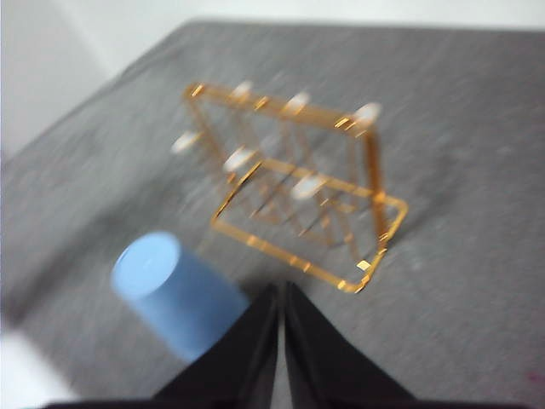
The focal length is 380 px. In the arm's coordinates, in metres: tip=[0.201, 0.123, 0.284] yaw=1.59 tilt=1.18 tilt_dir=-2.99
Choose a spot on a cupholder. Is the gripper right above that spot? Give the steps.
Cupholder: at (375, 179)
Where the gripper would land: below the image
Gap right in the image ≈ 0.046 m
Gap up in the image ≈ 0.193 m
Image right, in the arm's axes = (cos(yaw), sin(yaw)) = (cos(1.59), sin(1.59)) = (-0.019, 1.000)
Image up, in the arm's axes = (-sin(yaw), cos(yaw)) = (-1.000, -0.019)
Move = gap right * image right + gap up * image up = 0.046 * (-0.019, 1.000) + 0.193 * (-1.000, -0.019) = (-0.194, 0.042) m
New position = tip + move = (0.201, 0.123) + (-0.194, 0.042) = (0.007, 0.165) m
Length of the move = sqrt((-0.194)^2 + 0.042^2) = 0.198 m
Lined up (within 0.02 m)? 0.198 >= 0.02, so no
